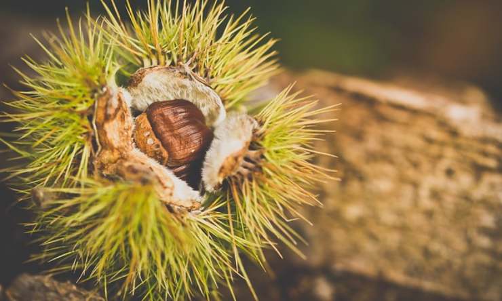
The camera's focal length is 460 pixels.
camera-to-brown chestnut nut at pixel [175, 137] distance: 12.4 cm
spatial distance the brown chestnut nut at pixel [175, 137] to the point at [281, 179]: 3.1 cm
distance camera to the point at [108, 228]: 10.8 cm
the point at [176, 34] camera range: 12.3 cm
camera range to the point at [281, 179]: 12.3 cm
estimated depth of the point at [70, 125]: 11.2 cm
